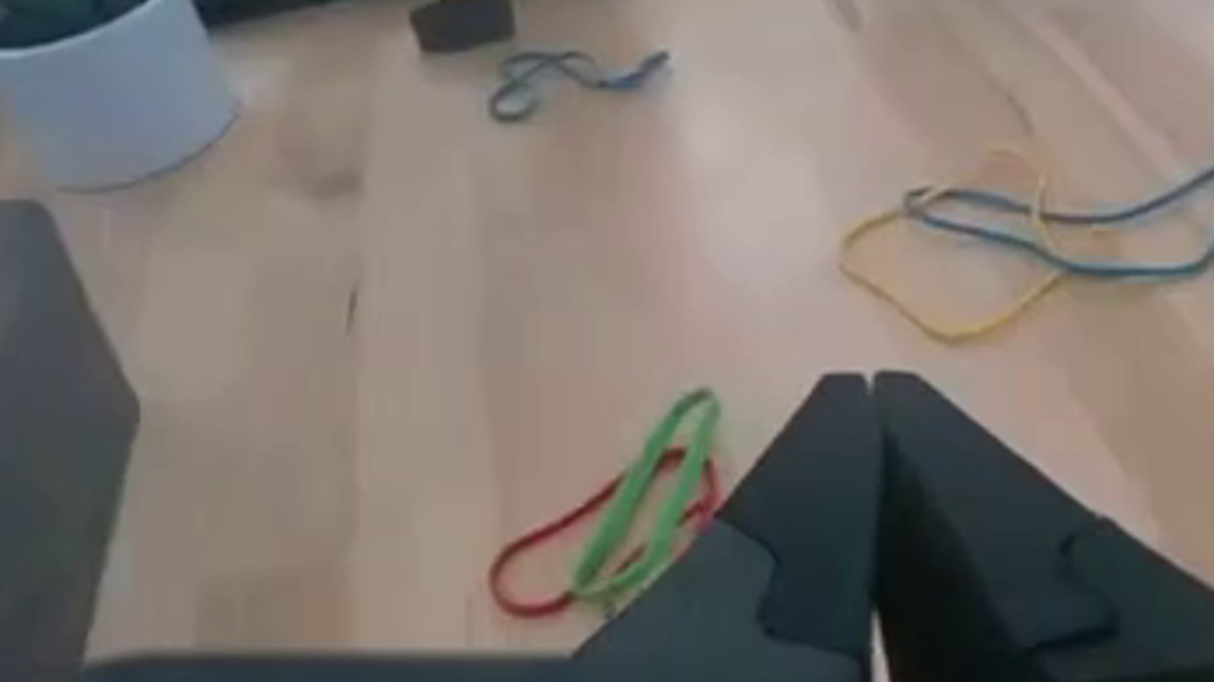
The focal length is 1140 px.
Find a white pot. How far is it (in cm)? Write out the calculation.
Pixel: (113, 96)
Opposite edges: (12, 121), (200, 27)
Apparent size = √((200 − 12)² + (121 − 27)²) = 210 px
Real size ≈ 9.1 cm
Depth = focal length × real size ÷ apparent size = 1140 × 9.1 ÷ 210 = 49.4 cm
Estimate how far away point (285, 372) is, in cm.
41.9
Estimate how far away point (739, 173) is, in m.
0.482
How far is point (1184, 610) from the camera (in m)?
0.065
